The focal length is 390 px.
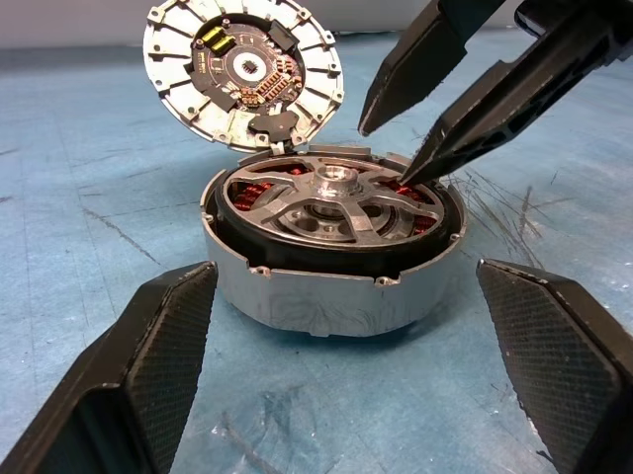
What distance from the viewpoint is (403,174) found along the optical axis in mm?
157

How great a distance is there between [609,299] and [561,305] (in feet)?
0.36

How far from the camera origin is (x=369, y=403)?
0.11 meters

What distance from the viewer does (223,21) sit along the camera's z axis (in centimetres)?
18.3

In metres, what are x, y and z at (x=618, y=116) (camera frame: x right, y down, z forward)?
(0.269, -0.112, 0.341)

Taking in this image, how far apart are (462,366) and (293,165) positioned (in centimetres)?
10.3

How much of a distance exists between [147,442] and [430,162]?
0.12 meters

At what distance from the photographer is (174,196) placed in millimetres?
205

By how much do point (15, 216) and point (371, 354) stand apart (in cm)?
17.8

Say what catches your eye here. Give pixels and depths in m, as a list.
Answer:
- lid (242, 68): 0.183 m
- motor housing (326, 286): 0.111 m

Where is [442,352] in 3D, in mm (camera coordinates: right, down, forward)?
(42, 37, 129)

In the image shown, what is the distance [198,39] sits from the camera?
17.8cm

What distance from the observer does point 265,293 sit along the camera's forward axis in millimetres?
116

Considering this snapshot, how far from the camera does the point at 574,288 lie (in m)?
0.07

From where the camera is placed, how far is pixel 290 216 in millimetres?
134

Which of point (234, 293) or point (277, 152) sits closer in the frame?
point (234, 293)

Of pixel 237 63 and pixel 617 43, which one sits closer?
pixel 617 43

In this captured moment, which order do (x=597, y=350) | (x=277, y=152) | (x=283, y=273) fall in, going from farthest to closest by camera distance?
(x=277, y=152) → (x=283, y=273) → (x=597, y=350)
